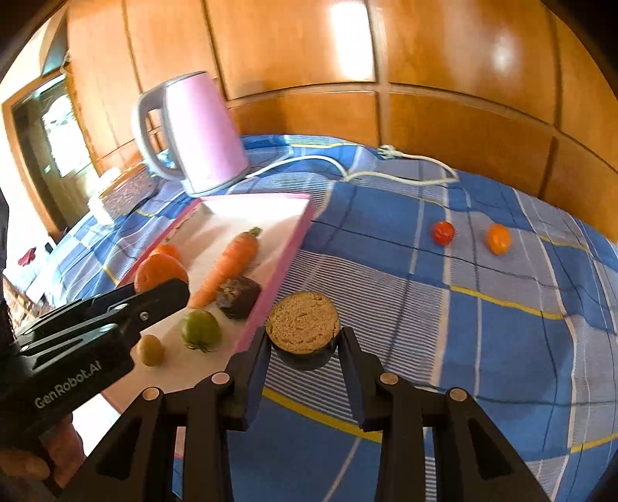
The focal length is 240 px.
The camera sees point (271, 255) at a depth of 25.5 centimeters.
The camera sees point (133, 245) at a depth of 34.1 centimeters.
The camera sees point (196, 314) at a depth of 17.5 centimeters.
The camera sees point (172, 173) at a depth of 34.8 centimeters.
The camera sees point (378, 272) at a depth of 22.7 centimeters.
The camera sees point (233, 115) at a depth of 49.7 centimeters.
